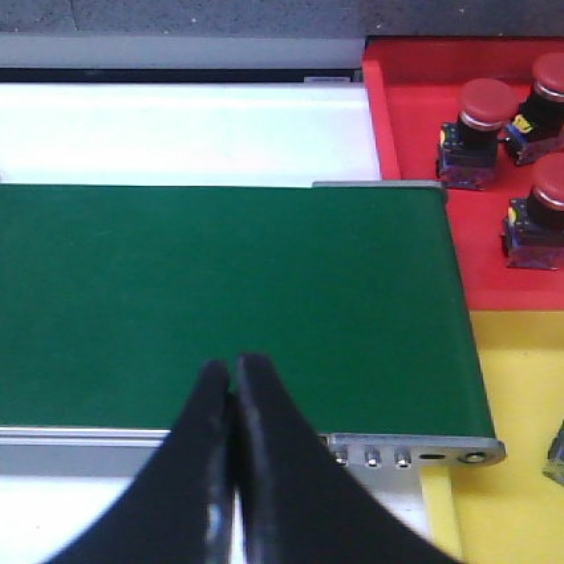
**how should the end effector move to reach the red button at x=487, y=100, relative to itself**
Right by 0.160 m, up by 0.001 m, forward by 0.326 m.

